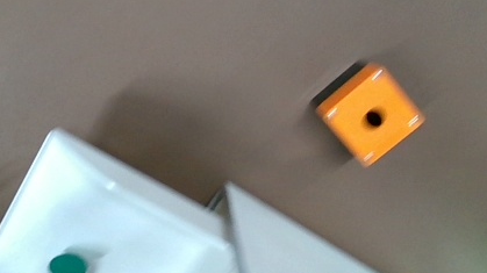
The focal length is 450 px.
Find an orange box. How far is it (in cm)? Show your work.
Position in the image: (363, 106)
Edges: (337, 136), (398, 86)
Apparent span = √((398 − 337)² + (136 − 86)²) = 79 px
True span ≈ 7.8 cm
Distance from the camera = focal length × true span / apparent span = 450 × 7.8 / 79 = 44.4 cm
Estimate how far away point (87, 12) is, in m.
0.486
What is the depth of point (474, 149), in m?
0.540
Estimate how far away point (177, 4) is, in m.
0.486
